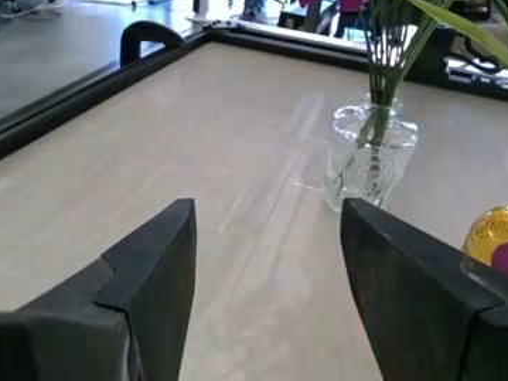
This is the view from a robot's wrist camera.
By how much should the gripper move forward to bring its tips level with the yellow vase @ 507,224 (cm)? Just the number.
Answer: 11.2
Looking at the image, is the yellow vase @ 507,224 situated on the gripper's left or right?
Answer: right
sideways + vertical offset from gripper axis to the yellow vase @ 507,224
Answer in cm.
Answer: right 13.5, then down 6.6
